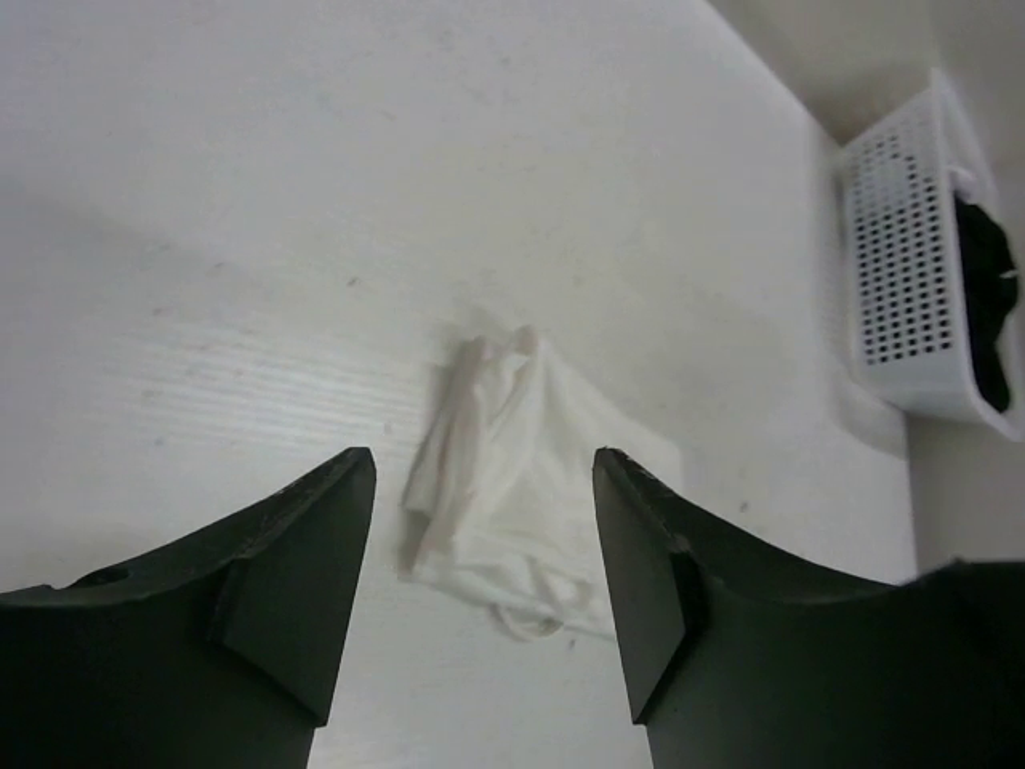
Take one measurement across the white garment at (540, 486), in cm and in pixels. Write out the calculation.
True span ~ 12.2 cm
Opposite edges: (490, 604), (586, 382)
Span in the image = sqrt((586 - 490)**2 + (604 - 382)**2) = 242 px
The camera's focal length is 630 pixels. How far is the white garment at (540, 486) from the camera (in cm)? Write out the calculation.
Depth = focal length * true span / span in the image = 630 * 12.2 / 242 = 31.8 cm
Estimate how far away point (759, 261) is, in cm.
52.8
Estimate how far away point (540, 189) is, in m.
0.359
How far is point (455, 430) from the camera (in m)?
0.288
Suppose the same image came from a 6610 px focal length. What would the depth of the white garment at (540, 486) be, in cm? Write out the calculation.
Depth = focal length * true span / span in the image = 6610 * 12.2 / 242 = 333.2 cm
